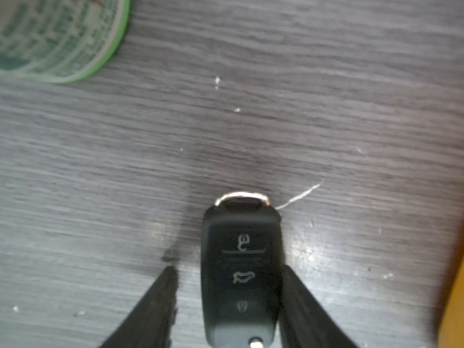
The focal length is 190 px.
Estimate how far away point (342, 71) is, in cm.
7.2
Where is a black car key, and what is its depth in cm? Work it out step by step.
Location: (242, 256)
Edge pixels: (201, 270), (281, 270)
Size in the image = 281 − 201 = 80 px
Physical size ≈ 3.2 cm
Depth = focal length × physical size / size in the image = 190 × 3.2 / 80 = 7.6 cm
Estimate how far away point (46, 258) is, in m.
0.10
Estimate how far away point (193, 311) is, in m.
0.10
